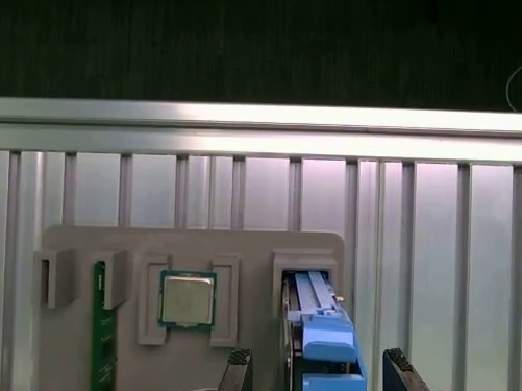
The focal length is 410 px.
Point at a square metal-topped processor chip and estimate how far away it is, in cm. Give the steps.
Location: (188, 298)
Endpoints: (159, 298), (215, 301)
Apparent span = sqrt((215 - 159)^2 + (301 - 298)^2) = 56 px
True span ≈ 3.6 cm
Distance from the camera = focal length * true span / apparent span = 410 * 3.6 / 56 = 26.4 cm
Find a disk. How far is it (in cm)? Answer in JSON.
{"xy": [322, 344], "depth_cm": 12.8}
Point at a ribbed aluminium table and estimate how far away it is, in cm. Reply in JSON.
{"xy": [478, 234], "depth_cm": 29.1}
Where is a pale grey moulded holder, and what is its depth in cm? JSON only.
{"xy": [261, 245], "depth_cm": 28.0}
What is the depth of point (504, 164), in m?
0.29
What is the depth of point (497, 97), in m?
1.11
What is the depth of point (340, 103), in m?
1.10
